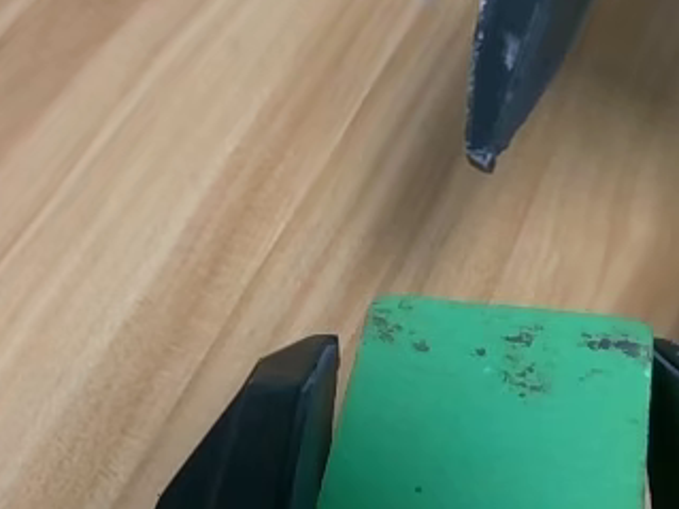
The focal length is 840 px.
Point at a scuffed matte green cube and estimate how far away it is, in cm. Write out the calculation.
Location: (482, 501)
Edges: (328, 466), (642, 497)
Apparent size = sqrt((642 - 328)**2 + (497 - 466)**2) = 316 px
Real size ~ 3.8 cm
Depth = focal length * real size / apparent size = 840 * 3.8 / 316 = 10.1 cm
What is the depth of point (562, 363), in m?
0.110
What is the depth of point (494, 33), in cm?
13.6
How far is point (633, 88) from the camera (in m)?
0.263
